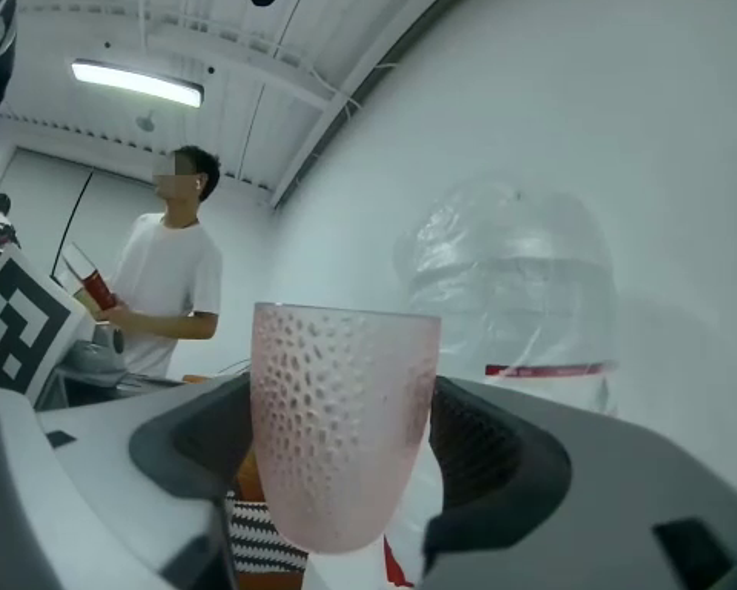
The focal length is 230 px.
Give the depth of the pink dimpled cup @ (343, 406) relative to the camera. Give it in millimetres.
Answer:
~66 mm
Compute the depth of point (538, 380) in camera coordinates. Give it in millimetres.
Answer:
~145 mm
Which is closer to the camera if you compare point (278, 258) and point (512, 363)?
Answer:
point (512, 363)
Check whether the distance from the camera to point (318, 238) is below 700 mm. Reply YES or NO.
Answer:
NO
